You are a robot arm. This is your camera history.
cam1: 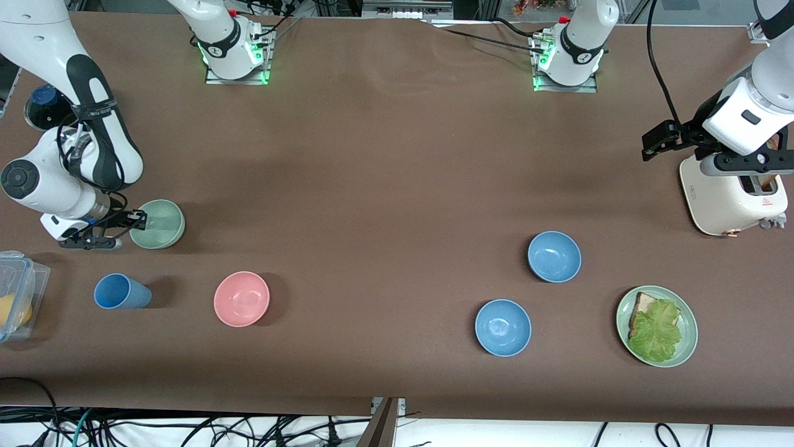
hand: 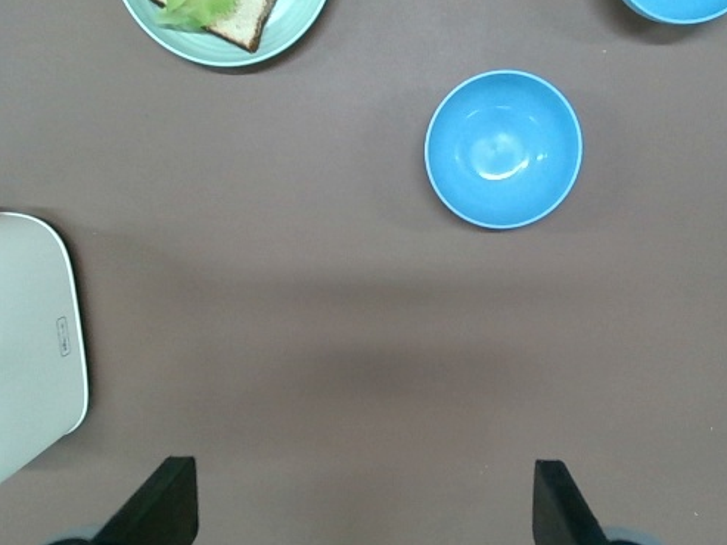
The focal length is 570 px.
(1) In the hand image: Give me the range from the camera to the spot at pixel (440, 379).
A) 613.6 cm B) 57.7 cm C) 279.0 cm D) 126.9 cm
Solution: B)
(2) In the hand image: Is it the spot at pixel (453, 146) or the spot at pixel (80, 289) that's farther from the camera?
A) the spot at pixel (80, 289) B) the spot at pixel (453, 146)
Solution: A)
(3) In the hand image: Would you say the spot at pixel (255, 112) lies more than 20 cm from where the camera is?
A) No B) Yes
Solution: B)
